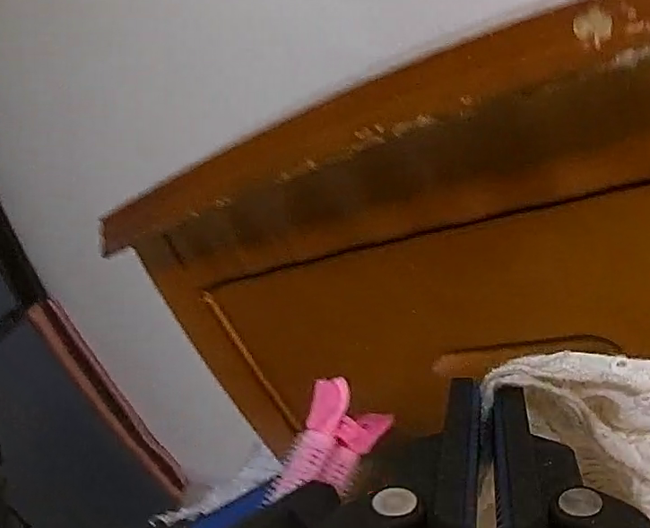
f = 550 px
> Quick one: the spot at pixel x=604, y=522 or the spot at pixel x=529, y=135, which is farther out from the camera?
the spot at pixel x=529, y=135
> Work out how far the spot at pixel x=412, y=102 is from the camera's viewpoint. Use centimetres. A rough figure will do. Say it as you would aloud.
eighteen centimetres
> Tell me how far it is between the spot at pixel x=240, y=281 and the spot at pixel x=44, y=411. Use centimetres. A rough figure will do. Say it as you would aloud.
one hundred forty-three centimetres
> I'd like the distance from the camera to the spot at pixel x=240, y=281. Use centimetres. A rough figure will do. Say it as you would aloud.
thirty-three centimetres
